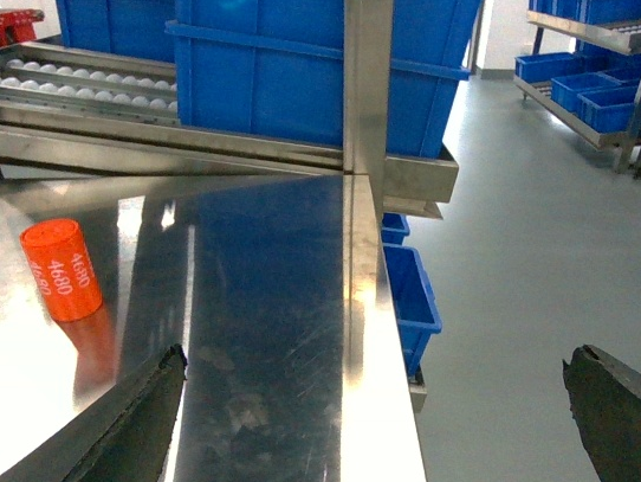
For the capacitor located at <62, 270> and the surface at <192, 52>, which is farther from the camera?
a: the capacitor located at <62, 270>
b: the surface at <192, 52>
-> b
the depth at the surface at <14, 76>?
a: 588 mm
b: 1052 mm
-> b
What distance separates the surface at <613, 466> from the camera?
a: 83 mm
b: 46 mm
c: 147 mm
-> a
